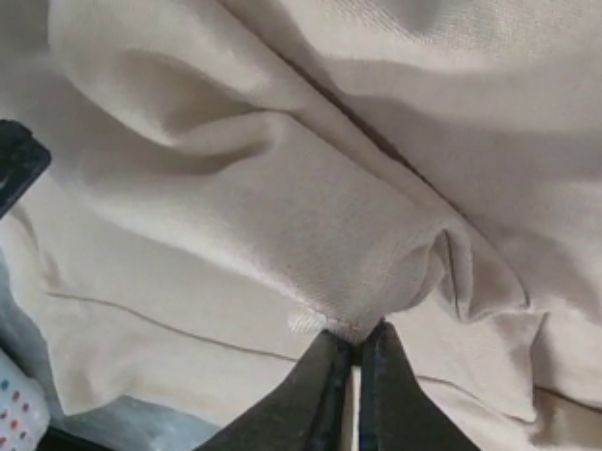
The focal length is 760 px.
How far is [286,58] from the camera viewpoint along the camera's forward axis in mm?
161

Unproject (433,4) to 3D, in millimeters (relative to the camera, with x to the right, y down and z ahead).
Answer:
(24, -39, 134)

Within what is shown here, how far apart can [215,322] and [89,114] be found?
0.395 feet

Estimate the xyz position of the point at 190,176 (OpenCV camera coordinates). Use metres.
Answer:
(-0.023, -0.010, 0.165)

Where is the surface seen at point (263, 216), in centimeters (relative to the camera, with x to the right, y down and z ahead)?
(-0.7, -0.2, 14.9)

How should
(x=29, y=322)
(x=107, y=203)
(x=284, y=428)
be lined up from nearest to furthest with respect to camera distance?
(x=284, y=428), (x=107, y=203), (x=29, y=322)

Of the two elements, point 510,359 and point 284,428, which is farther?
point 510,359

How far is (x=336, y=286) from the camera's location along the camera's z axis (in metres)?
0.141

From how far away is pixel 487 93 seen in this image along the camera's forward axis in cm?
14.2

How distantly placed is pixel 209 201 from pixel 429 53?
2.07 inches

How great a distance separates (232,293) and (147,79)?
0.117 metres

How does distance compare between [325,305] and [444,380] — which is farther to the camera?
[444,380]

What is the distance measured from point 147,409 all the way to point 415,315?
258 millimetres

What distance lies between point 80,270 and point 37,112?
13.0 centimetres

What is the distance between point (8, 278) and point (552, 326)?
28.3 cm

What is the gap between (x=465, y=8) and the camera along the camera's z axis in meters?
0.129

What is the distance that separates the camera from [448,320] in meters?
0.198

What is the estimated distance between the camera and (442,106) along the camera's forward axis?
0.151 metres

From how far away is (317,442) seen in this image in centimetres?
8.6

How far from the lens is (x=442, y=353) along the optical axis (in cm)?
21.3

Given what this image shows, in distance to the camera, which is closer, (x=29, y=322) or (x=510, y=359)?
(x=510, y=359)

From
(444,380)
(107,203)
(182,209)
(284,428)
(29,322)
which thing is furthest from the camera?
(29,322)

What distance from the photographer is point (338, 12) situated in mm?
142
